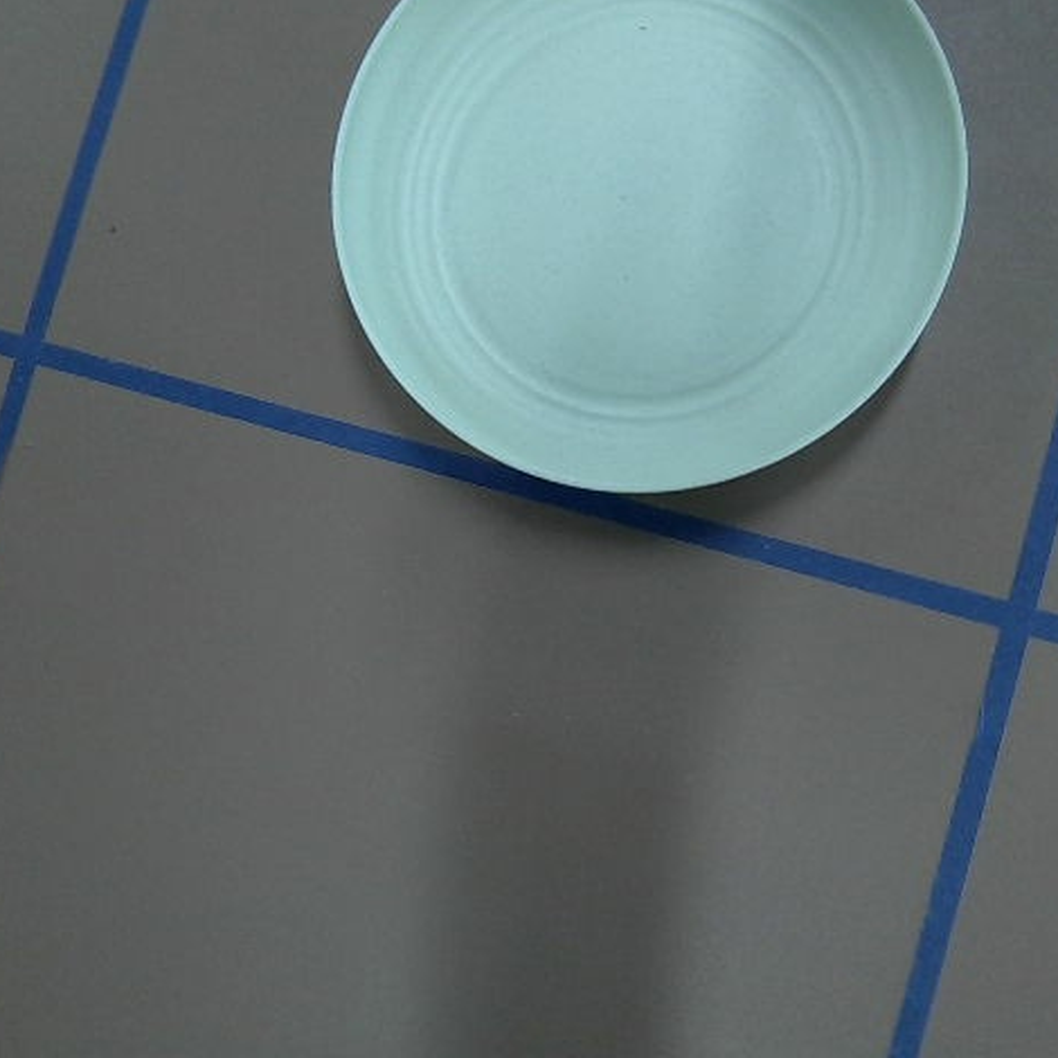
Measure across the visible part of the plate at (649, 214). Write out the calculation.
Physical size ≈ 22.6 cm
Opposite edges: (336, 234), (957, 234)
Size in pixels = 957 - 336 = 621 px
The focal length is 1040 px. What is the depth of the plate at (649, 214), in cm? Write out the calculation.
Depth = focal length × physical size / size in pixels = 1040 × 22.6 / 621 = 37.8 cm
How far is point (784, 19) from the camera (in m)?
0.395
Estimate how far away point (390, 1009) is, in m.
0.398
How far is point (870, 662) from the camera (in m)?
0.384
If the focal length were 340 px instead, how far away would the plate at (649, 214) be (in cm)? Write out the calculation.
Depth = focal length × physical size / size in pixels = 340 × 22.6 / 621 = 12.4 cm
